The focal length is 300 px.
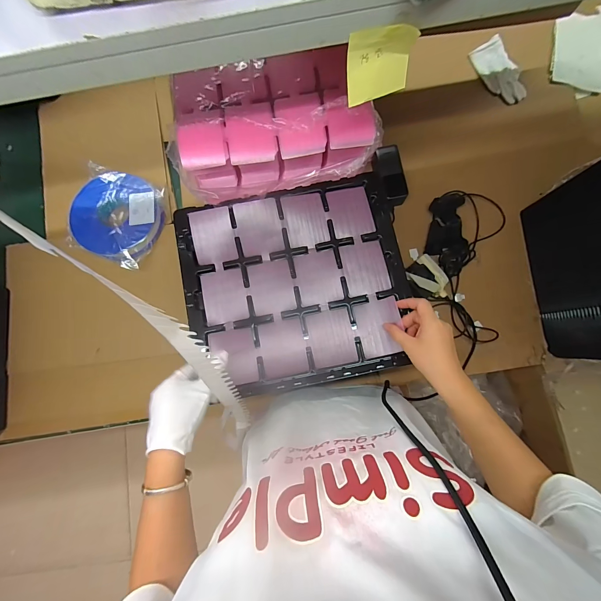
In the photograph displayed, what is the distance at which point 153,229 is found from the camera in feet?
2.31

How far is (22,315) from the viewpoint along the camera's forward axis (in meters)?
0.69

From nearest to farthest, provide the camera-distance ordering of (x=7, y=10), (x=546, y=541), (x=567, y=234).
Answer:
(x=546, y=541)
(x=7, y=10)
(x=567, y=234)

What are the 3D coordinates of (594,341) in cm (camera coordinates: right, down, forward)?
(53.7, 7.6, 54.7)

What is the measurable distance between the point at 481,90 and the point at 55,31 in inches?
32.95

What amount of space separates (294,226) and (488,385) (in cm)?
96.6

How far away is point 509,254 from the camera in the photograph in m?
0.67

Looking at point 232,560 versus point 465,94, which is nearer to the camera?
point 232,560

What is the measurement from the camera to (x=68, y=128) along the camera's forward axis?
0.73 meters

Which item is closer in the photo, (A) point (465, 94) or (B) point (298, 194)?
(B) point (298, 194)

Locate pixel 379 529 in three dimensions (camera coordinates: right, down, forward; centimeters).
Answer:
(5.7, 16.6, 21.8)

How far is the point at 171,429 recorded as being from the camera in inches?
14.69

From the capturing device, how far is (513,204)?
2.286 ft

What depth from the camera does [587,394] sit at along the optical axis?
1.23m

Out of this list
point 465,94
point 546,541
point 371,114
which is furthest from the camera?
point 465,94

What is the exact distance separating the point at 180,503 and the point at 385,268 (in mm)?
445

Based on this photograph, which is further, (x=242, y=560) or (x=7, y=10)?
(x=7, y=10)

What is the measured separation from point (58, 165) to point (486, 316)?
43.18 inches

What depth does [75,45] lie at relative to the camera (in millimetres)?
271

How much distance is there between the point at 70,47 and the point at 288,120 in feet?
0.93

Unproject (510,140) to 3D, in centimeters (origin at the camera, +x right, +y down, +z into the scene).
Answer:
(50.9, -38.7, 72.5)

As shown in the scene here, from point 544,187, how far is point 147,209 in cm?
92.4

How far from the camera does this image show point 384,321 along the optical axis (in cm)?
48.4
